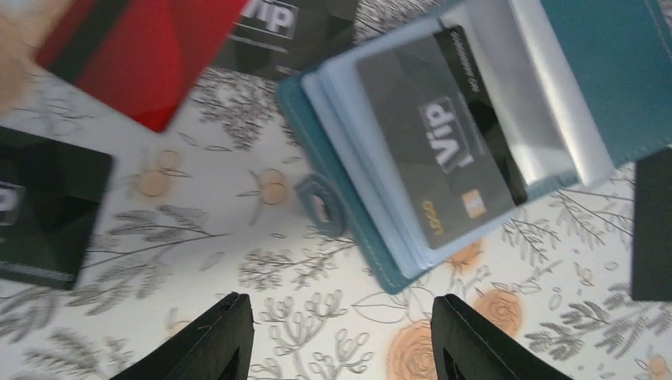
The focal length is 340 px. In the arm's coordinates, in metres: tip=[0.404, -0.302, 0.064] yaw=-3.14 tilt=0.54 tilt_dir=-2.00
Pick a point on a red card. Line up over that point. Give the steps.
Red card: pixel (131, 49)
Going straight down, the gripper lands at: (313, 275)
Error right in the image ≈ -0.072 m
Error up in the image ≈ 0.093 m
Image right, in the arm's axes = (cos(yaw), sin(yaw)) = (cos(-3.14), sin(-3.14)) = (-1.000, -0.002)
Image up, in the arm's axes = (-sin(yaw), cos(yaw)) = (0.002, -1.000)
Move = error right × image right + error up × image up = -0.072 × (-1.000, -0.002) + 0.093 × (0.002, -1.000) = (0.072, -0.093) m
New position = tip + move = (0.404, -0.302) + (0.072, -0.093) = (0.476, -0.395) m
Distance to move = √(0.072² + (-0.093)²) = 0.118 m
Lined up before the move (within 0.02 m)? 0.118 ≥ 0.02, so no
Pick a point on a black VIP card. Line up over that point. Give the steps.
Black VIP card: pixel (421, 78)
Going straight down, the gripper lands at: (313, 275)
Error right in the image ≈ 0.044 m
Error up in the image ≈ 0.084 m
Image right, in the arm's axes = (cos(yaw), sin(yaw)) = (cos(-3.14), sin(-3.14)) = (-1.000, -0.002)
Image up, in the arm's axes = (-sin(yaw), cos(yaw)) = (0.002, -1.000)
Move = error right × image right + error up × image up = 0.044 × (-1.000, -0.002) + 0.084 × (0.002, -1.000) = (-0.044, -0.084) m
New position = tip + move = (0.404, -0.302) + (-0.044, -0.084) = (0.360, -0.386) m
Distance to move = √((-0.044)² + (-0.084)²) = 0.095 m
Lined up before the move (within 0.02 m)? 0.095 ≥ 0.02, so no
